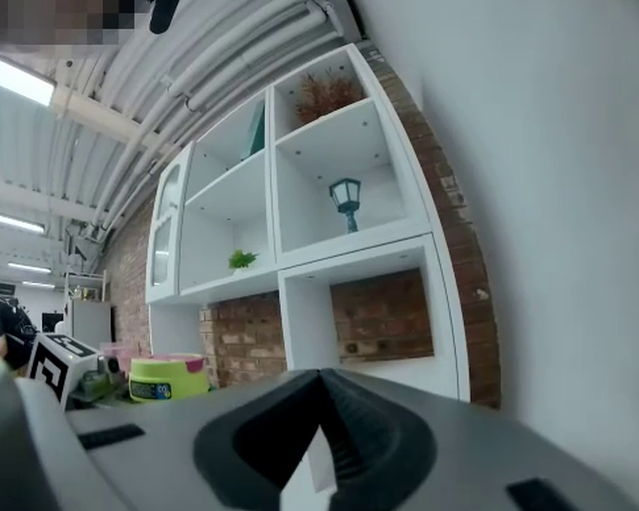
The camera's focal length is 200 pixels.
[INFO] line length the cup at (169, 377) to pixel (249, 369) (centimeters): 73
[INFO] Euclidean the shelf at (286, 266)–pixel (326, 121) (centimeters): 35
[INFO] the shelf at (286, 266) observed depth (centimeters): 38
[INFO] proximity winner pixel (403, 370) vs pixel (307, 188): pixel (403, 370)
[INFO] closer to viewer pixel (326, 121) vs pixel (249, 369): pixel (326, 121)
